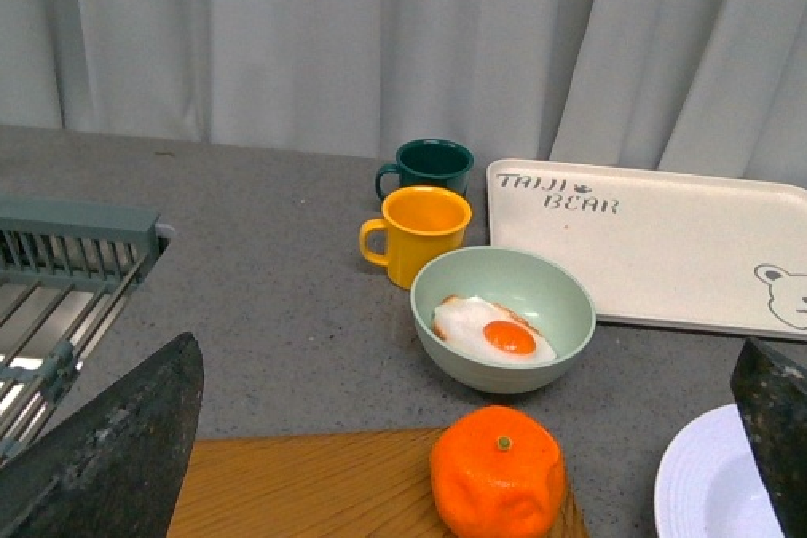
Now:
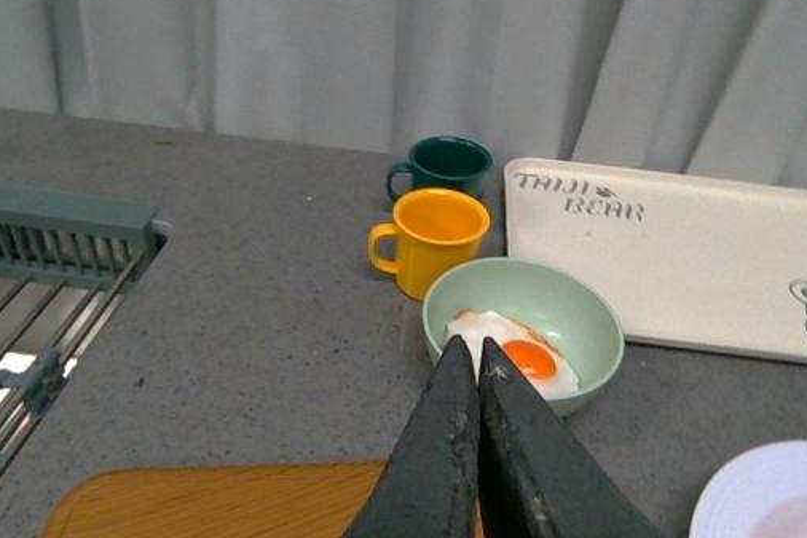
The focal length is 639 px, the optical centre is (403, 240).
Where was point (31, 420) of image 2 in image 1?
[47, 409]
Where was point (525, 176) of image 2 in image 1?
[507, 176]
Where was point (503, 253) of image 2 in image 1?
[485, 244]
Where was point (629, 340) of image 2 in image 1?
[603, 320]
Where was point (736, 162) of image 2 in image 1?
[704, 157]
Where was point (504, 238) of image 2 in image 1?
[487, 232]
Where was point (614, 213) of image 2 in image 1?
[591, 207]
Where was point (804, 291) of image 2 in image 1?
[768, 273]
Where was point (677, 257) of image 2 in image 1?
[649, 246]
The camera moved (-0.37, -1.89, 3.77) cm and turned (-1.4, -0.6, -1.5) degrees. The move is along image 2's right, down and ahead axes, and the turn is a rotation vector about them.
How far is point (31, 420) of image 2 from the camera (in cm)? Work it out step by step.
Match in image 1: (47, 409)
Lens distortion: small
With the camera's turn undone = (47, 409) rotated by (1.4, 0.6, 1.5) degrees = (54, 382)
Shift in y = 382 - 420 = -38 px
Pixels from centre = 382 - 240 = 142 px
Depth = (focal length * move down - pixels from centre * move ahead) / shift = (639 * (-1.89) - 142 * 3.77) / (-38) = (-1207.71 - 535.34) / (-38) = -1743.05 / (-38) = 45.9 cm
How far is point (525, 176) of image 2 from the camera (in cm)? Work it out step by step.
Match in image 1: (507, 176)
Lens distortion: small
With the camera's turn undone = (507, 176) rotated by (1.4, 0.6, 1.5) degrees = (516, 163)
Shift in y = 163 - 176 = -13 px
Pixels from centre = 163 - 240 = -77 px
Depth = (focal length * move down - pixels from centre * move ahead) / shift = (639 * (-1.89) - (-77) * 3.77) / (-13) = (-1207.71 - (-290.29)) / (-13) = -917.42 / (-13) = 70.6 cm
